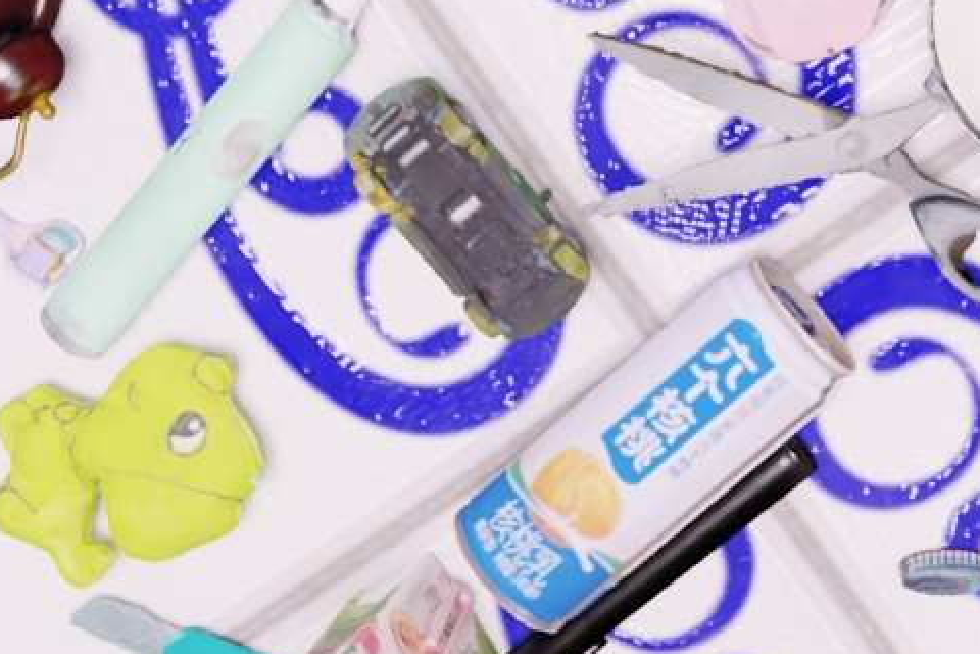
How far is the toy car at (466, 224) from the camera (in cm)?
60.2
